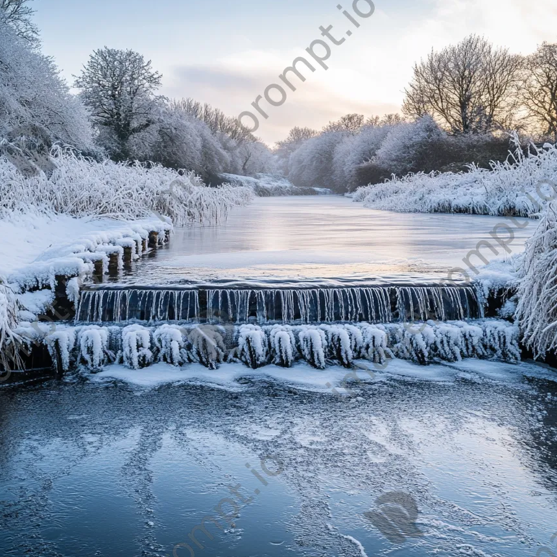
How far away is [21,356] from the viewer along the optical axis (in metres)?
4.83

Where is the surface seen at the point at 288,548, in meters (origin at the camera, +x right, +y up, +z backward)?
(0.04, -1.16, -2.48)

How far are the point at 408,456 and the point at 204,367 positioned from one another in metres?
2.03

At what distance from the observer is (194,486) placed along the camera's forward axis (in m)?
3.02

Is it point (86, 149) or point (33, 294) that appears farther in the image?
point (86, 149)

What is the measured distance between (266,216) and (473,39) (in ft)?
75.1

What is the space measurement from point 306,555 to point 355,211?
700 inches

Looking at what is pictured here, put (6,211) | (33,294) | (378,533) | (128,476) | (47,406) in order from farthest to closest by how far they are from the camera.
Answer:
(6,211)
(33,294)
(47,406)
(128,476)
(378,533)

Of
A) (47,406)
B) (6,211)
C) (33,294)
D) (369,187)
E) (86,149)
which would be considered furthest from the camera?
(369,187)

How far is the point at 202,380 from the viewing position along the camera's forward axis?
15.0 feet

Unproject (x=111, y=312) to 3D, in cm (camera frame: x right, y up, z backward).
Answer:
(-153, -32, -534)

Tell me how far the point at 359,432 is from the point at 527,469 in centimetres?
99

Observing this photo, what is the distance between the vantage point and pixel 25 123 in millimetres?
20450

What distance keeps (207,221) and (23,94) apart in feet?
33.6

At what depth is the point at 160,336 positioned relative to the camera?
4898 mm

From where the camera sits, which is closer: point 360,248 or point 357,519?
point 357,519

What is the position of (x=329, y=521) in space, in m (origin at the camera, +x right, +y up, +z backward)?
(0.24, -1.13, -2.68)

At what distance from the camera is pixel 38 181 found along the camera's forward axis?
362 inches

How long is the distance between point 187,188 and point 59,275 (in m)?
8.26

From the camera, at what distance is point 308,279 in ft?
19.5

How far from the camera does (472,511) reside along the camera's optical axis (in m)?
2.75

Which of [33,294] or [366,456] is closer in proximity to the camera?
[366,456]

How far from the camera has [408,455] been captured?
11.0ft
